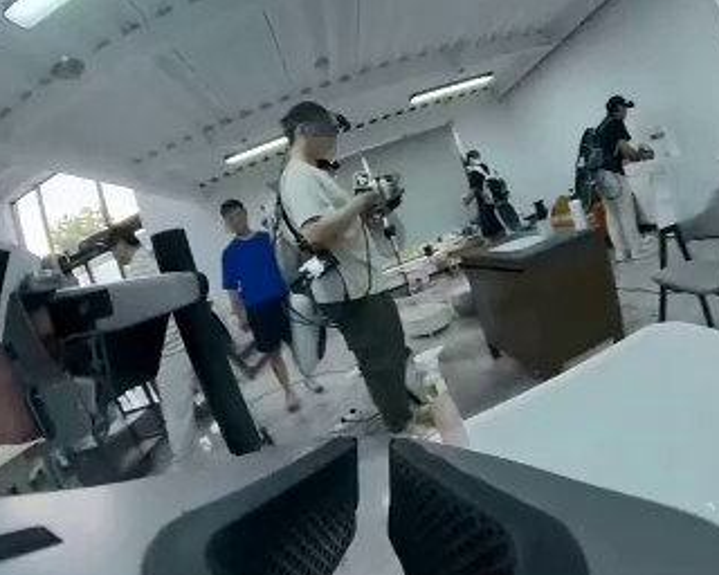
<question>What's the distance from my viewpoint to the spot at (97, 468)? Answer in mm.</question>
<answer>approx. 1912 millimetres</answer>
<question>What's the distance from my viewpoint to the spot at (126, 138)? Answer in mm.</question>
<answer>approx. 3096 millimetres</answer>
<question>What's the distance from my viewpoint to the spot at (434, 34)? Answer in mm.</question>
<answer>approx. 3240 millimetres</answer>
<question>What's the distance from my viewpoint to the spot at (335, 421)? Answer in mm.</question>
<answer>approx. 2190 millimetres</answer>
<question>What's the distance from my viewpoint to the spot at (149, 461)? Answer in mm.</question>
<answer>approx. 2188 millimetres</answer>
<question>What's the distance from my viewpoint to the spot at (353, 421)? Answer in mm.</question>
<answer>approx. 2074 millimetres</answer>
